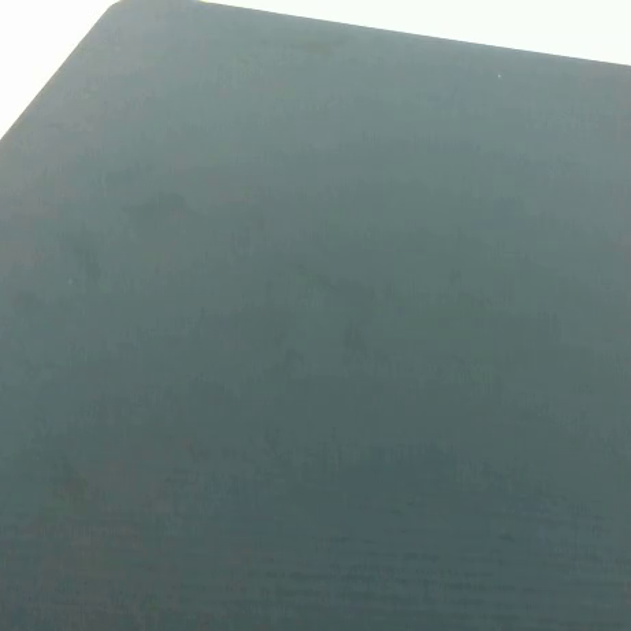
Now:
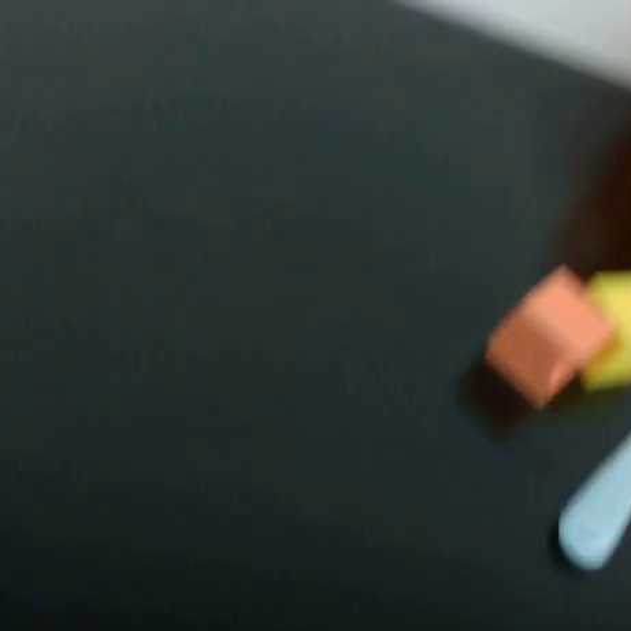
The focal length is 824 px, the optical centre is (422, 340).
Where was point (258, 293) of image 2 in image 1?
[455, 343]
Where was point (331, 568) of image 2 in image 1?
[615, 612]
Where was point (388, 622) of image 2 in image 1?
out of view
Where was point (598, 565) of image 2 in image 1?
out of view
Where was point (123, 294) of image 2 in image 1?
[325, 363]
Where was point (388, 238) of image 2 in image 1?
[573, 274]
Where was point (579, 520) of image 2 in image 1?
out of view
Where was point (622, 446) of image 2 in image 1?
out of view
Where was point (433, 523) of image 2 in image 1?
out of view
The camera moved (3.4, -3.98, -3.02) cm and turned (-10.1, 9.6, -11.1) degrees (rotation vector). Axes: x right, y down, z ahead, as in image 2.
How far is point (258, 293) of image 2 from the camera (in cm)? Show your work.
Same point in image 1: (455, 343)
Lens distortion: small
With the camera's turn undone = (455, 343) rotated by (10.1, -9.6, 11.1) degrees = (329, 189)
Disparity in y = 189 - 293 = -104 px
Pixels from centre = 189 - 340 = -151 px
Depth = (focal length · move down - pixels from centre · move ahead) / disparity = (824 · (-3.98) - (-151) · (-3.02)) / (-104) = (-3279.52 - 456.02) / (-104) = -3735.54 / (-104) = 35.9 cm
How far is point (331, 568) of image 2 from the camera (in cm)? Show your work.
Same point in image 1: (615, 612)
Lens distortion: small
With the camera's turn undone = (615, 612) rotated by (10.1, -9.6, 11.1) degrees = (430, 472)
Disparity in x = 430 - 331 = 99 px
Pixels from centre = 430 - 422 = 8 px
Depth = (focal length · move right - pixels from centre · move ahead) / disparity = (824 · 3.4 - 8 · (-3.02)) / 99 = (2801.6 - (-24.16)) / 99 = 2825.76 / 99 = 28.5 cm
